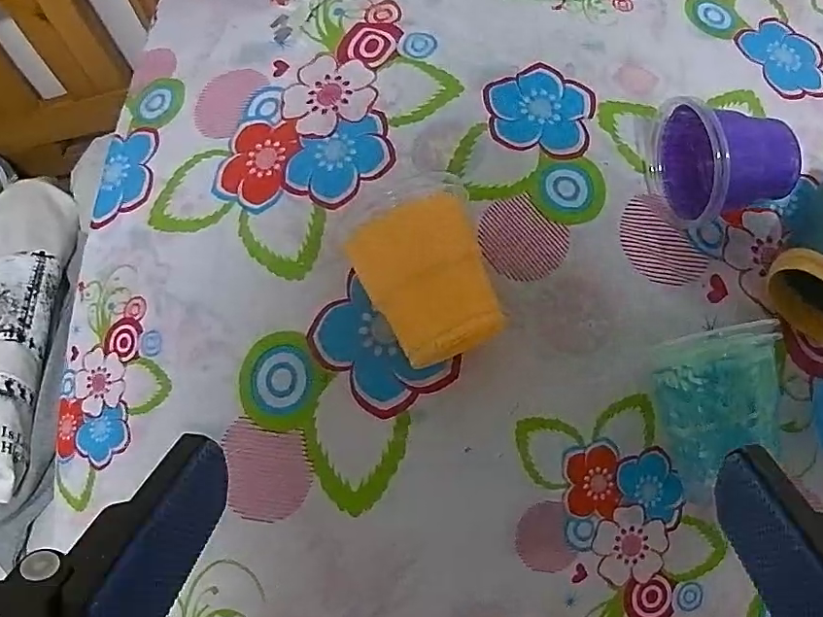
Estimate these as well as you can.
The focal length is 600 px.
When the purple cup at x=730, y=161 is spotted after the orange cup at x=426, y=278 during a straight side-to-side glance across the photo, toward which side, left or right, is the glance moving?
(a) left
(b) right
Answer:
(b) right
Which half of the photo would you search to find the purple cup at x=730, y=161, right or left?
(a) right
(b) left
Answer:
(a) right
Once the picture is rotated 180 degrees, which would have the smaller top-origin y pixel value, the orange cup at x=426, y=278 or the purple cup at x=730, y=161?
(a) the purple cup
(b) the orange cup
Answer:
(b) the orange cup
